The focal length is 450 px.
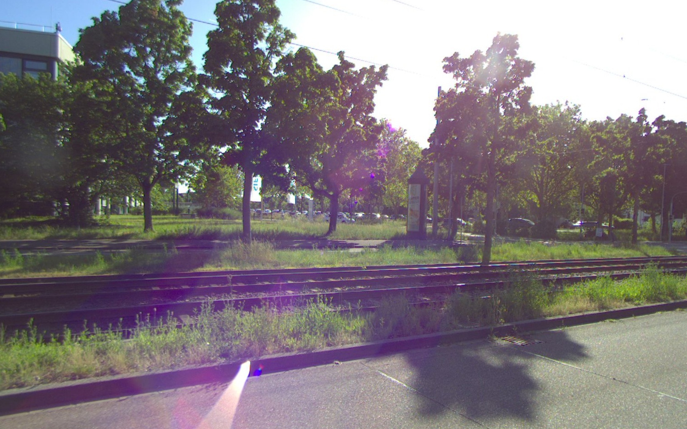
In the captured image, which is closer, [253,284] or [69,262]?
[253,284]

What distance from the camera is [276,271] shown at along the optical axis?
12.0m

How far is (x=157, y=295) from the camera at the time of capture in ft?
28.9

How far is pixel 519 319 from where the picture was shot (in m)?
6.56

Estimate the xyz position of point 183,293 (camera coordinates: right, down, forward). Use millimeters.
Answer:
(-3261, 1554, 9045)

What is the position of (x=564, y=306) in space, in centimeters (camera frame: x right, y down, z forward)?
(367, 148, 749)

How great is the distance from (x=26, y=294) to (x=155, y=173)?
19.8m

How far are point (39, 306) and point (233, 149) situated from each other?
8.13 meters

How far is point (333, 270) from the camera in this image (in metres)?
12.9

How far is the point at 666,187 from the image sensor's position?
5324 cm

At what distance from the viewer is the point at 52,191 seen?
970 inches

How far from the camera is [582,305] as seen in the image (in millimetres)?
7826

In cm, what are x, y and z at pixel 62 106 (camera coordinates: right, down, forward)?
(-1639, -605, 2610)

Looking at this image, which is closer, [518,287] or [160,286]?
[518,287]

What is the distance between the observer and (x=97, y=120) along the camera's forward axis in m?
22.5

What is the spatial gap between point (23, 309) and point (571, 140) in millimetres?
49019

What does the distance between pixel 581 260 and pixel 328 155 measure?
53.2ft

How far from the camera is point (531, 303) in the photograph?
7.32 metres

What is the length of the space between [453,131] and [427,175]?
21264mm

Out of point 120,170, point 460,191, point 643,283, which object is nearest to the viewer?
point 643,283

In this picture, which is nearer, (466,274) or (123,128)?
(466,274)

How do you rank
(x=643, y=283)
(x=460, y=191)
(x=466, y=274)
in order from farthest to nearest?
(x=460, y=191)
(x=466, y=274)
(x=643, y=283)

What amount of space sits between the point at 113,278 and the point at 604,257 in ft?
65.3
